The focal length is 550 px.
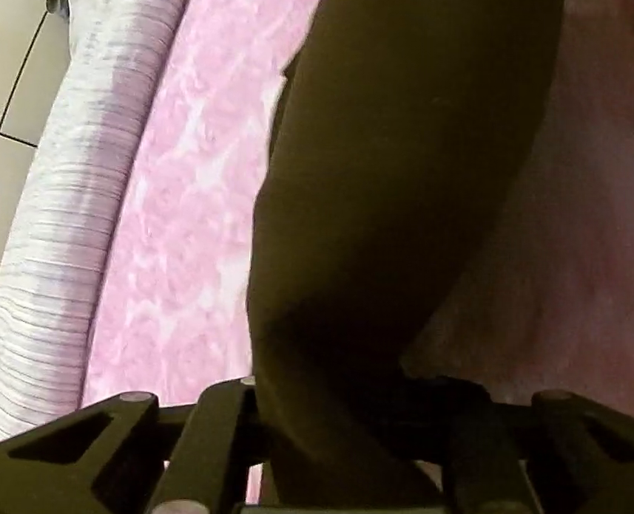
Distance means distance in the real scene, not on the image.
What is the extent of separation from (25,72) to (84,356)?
170.3cm

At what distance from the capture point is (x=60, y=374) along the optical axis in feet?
2.386

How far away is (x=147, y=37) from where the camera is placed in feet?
2.637

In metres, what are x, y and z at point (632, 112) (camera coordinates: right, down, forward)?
(0.121, -0.055, 0.182)

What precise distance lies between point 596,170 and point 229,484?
0.596 ft

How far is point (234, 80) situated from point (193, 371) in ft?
0.991

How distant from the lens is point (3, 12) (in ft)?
6.143

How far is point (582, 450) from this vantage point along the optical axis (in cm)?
7.4

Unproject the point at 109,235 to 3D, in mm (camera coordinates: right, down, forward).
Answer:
(-308, -30, 778)

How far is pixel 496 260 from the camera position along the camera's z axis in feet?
0.745

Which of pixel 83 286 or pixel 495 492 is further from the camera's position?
pixel 83 286

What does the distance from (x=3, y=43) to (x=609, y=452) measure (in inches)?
95.70

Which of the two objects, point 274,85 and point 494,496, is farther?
point 274,85

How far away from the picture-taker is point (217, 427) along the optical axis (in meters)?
0.090

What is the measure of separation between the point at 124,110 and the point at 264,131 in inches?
16.75

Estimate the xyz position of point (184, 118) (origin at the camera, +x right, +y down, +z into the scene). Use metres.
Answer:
(-0.166, -0.171, 0.661)

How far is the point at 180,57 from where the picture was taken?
0.768 m

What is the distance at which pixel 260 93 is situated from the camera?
494 mm

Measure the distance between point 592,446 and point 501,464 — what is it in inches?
0.60

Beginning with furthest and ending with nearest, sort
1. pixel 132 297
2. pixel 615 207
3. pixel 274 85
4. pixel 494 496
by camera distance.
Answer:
1. pixel 132 297
2. pixel 274 85
3. pixel 615 207
4. pixel 494 496

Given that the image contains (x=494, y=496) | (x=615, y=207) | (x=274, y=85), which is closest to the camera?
(x=494, y=496)

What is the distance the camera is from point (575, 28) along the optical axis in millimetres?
213

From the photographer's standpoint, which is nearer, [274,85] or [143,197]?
[274,85]
